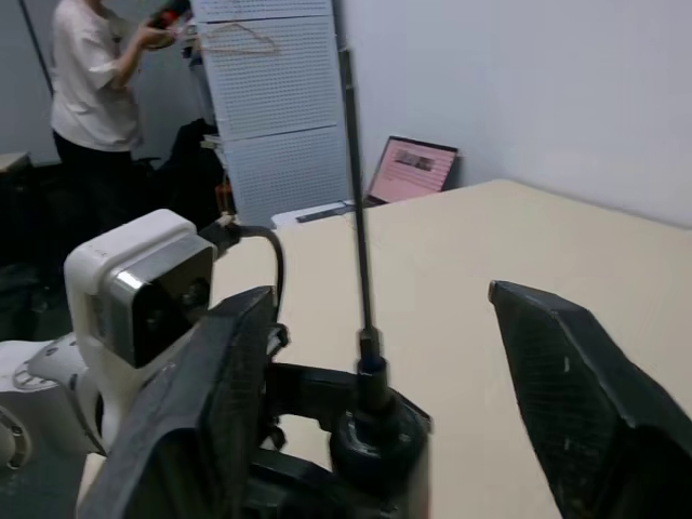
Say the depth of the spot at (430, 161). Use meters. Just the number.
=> 1.081
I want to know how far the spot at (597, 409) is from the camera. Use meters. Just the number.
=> 0.063
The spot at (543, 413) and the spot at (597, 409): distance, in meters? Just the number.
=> 0.015
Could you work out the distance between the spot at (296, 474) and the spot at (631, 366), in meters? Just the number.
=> 0.102
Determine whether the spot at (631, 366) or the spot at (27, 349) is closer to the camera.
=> spot at (631, 366)
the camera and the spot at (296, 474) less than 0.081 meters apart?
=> No.
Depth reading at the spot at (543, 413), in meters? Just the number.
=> 0.077
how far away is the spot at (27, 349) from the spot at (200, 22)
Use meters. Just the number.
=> 1.358
